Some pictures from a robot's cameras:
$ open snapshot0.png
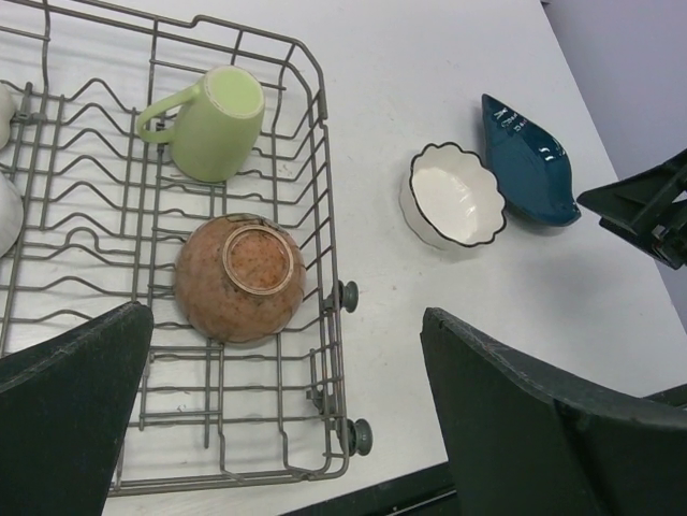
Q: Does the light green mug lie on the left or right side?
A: left
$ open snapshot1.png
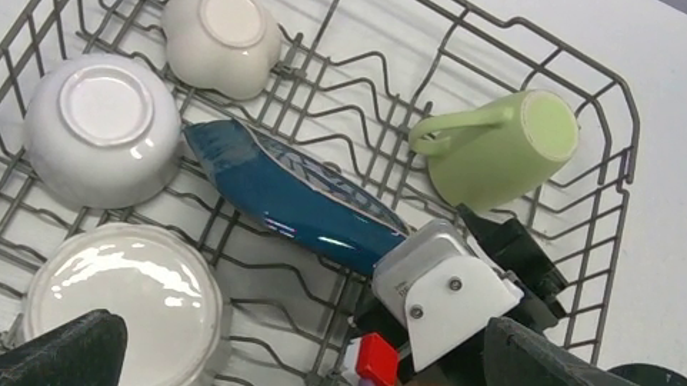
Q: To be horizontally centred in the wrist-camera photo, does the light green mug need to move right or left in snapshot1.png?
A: left
